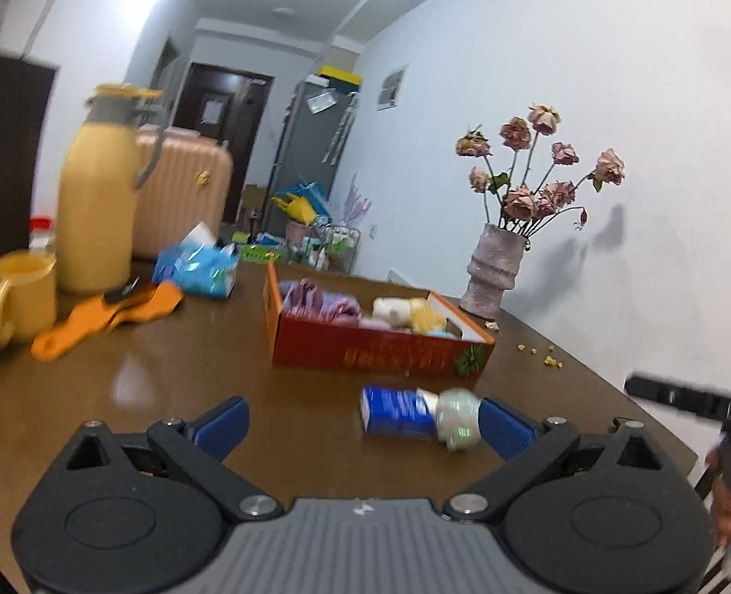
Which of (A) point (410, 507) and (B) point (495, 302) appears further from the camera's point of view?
(B) point (495, 302)

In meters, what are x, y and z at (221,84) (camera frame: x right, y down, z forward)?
(-1.883, -2.807, 3.881)

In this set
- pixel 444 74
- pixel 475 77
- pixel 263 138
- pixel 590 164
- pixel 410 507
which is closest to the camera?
pixel 410 507

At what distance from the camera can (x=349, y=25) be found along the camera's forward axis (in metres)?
2.86

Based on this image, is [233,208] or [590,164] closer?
[590,164]

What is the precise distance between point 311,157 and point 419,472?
10.327ft

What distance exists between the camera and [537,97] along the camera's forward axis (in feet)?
3.45

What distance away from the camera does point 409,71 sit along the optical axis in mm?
2088

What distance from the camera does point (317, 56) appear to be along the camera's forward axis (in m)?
3.99

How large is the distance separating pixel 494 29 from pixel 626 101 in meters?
0.93

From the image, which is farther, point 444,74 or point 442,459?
point 444,74

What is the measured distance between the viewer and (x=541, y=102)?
1.04 m

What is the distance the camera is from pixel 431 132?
1.74 metres

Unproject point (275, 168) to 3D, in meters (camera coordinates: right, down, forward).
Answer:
(-0.803, -1.157, 3.045)

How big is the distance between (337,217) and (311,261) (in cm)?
59.8

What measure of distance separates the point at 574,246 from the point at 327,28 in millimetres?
3925

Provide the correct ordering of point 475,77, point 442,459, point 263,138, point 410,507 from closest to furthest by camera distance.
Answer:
point 410,507 < point 442,459 < point 475,77 < point 263,138

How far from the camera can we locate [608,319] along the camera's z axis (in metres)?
0.76

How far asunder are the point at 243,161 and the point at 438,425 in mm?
4799

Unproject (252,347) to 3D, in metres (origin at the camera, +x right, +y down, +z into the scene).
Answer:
(-0.147, 0.064, 0.450)

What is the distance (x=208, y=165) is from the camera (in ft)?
1.90

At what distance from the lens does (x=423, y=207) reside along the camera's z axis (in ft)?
5.64

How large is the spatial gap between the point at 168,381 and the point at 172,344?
76 mm
